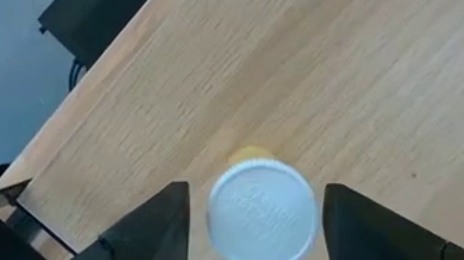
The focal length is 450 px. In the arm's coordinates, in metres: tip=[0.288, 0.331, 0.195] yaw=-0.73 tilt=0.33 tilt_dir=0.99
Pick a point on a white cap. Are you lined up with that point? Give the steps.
White cap: at (260, 214)
Where the gripper would land: (265, 205)
Gap right in the picture ≈ -0.001 m
Gap up in the picture ≈ -0.001 m
Picture right, in the arm's axes = (cos(yaw), sin(yaw)) = (cos(-0.73), sin(-0.73)) = (0.745, -0.667)
Picture up, in the arm's axes = (-sin(yaw), cos(yaw)) = (0.667, 0.745)
Move = gap right · picture right + gap up · picture up = -0.001 · (0.745, -0.667) + (-0.001) · (0.667, 0.745) = (-0.001, 0.000) m
Goal = tip + move = (0.288, 0.331) + (-0.001, 0.000) = (0.287, 0.331) m
Length of the move = √((-0.001)² + 0.000²) = 0.001 m
Lined up (within 0.02 m)? 0.001 < 0.02, so yes
